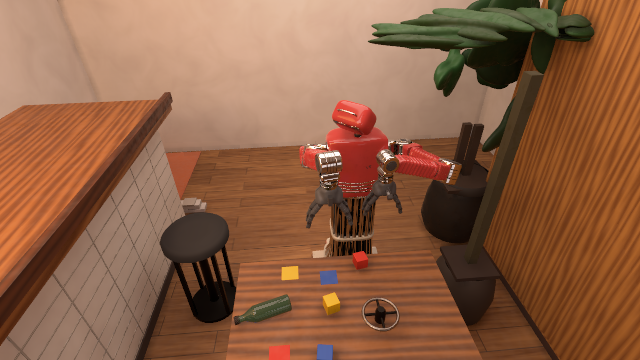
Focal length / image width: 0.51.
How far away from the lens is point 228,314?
221.6 centimetres

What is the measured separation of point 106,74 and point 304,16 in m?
2.151

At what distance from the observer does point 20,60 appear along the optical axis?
265.9 centimetres

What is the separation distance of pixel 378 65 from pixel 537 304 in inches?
105.96

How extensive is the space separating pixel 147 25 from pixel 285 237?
248.1 cm

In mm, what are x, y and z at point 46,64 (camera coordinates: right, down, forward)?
(-2388, -1008, 2936)

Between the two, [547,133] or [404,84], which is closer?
[547,133]

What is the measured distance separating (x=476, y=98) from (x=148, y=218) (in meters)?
3.700

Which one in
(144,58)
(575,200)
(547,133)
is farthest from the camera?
(144,58)

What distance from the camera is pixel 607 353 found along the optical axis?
1.581 metres

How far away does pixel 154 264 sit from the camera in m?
2.234

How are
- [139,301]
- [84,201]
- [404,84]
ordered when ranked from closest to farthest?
[84,201] → [139,301] → [404,84]

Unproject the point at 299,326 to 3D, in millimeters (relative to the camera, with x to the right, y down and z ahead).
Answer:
(-79, 562, 1290)

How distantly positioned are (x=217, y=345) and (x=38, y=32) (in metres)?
2.989

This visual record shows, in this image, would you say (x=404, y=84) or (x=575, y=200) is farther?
(x=404, y=84)

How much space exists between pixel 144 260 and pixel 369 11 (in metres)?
3.003

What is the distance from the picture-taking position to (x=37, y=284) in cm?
113.0

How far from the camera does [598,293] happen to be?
1.611 metres

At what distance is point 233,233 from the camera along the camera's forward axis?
9.452ft

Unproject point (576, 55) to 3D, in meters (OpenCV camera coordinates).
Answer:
(1.264, -0.613, 1.657)

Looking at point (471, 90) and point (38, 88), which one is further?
point (471, 90)

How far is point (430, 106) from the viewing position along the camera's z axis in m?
4.018

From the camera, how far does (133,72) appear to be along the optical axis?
352.8 centimetres
